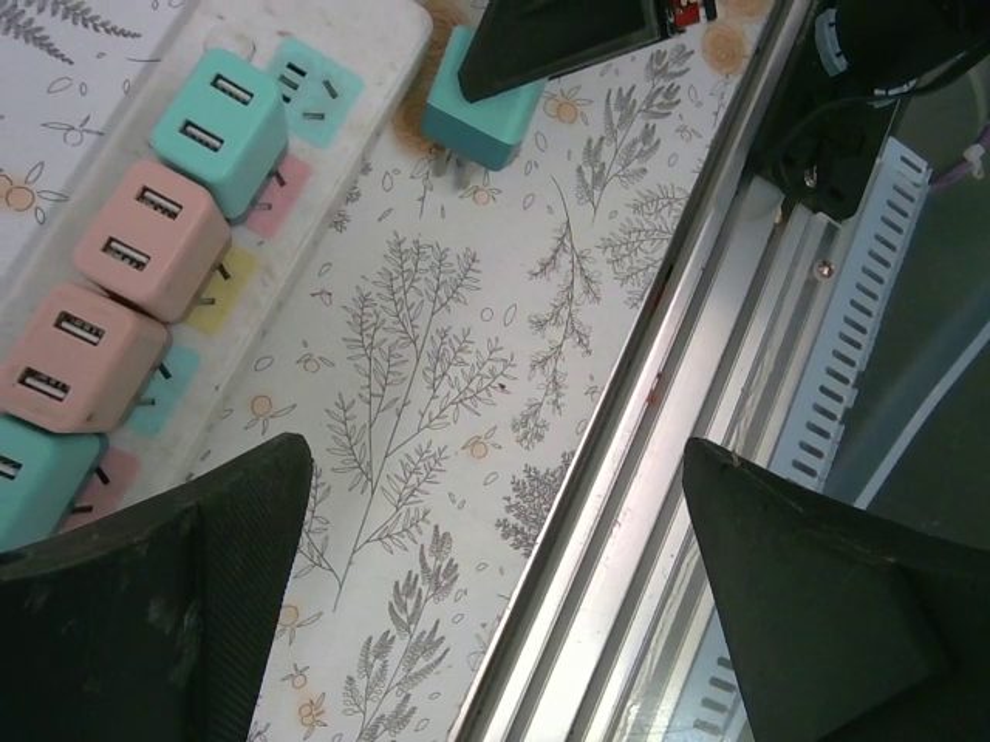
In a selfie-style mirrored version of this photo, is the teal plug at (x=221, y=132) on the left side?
no
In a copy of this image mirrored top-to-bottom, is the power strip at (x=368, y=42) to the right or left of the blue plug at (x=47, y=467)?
right
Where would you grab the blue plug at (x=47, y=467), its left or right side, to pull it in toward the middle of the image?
right
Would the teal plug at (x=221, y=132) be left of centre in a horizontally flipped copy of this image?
no
